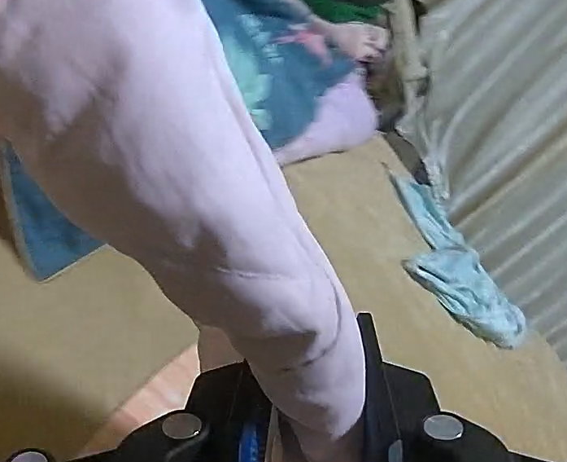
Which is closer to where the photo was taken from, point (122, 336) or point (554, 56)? Point (122, 336), I think.
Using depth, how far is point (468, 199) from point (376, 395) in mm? The distance is about 2679 mm.
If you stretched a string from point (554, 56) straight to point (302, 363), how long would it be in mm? Around 2731 mm, point to point.
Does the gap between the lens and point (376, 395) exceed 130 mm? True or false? false
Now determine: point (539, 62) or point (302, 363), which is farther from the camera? Point (539, 62), I'd say.
